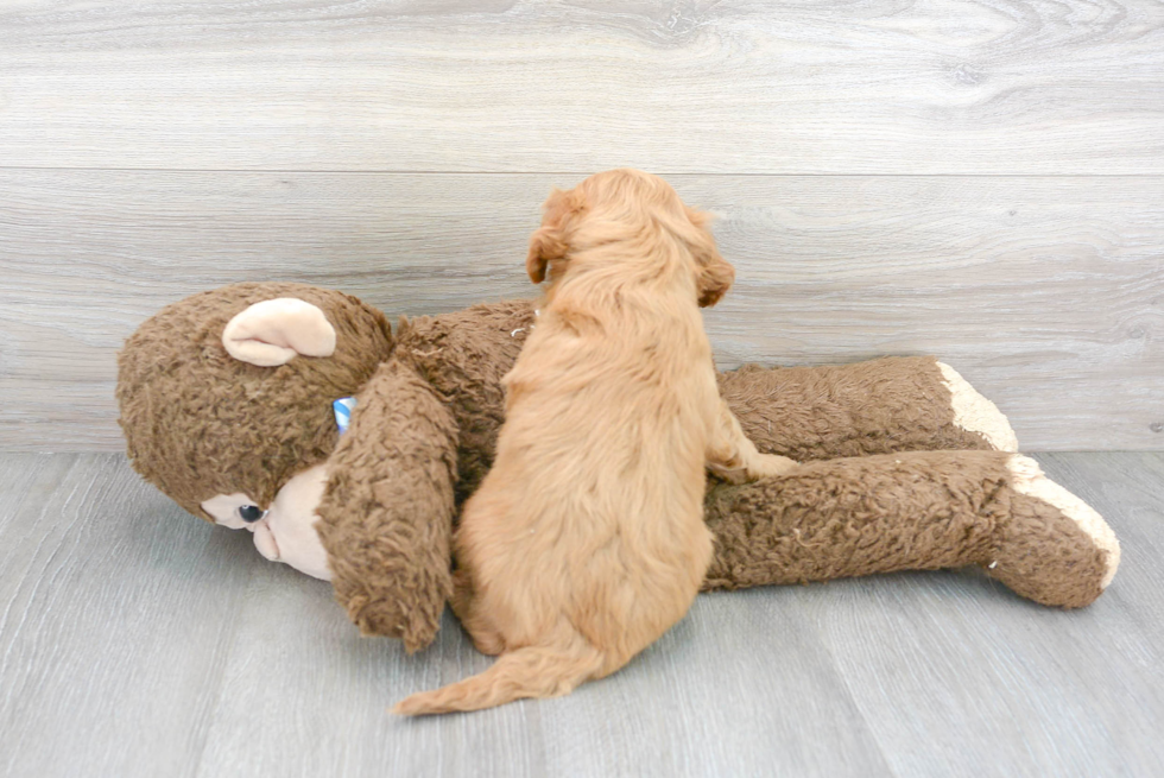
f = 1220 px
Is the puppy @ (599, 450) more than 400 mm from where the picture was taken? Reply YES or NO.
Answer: YES.
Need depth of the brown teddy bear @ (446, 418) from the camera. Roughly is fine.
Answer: 77 cm.
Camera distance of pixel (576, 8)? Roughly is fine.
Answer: 82 cm.
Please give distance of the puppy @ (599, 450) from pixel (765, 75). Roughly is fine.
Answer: 32 cm.
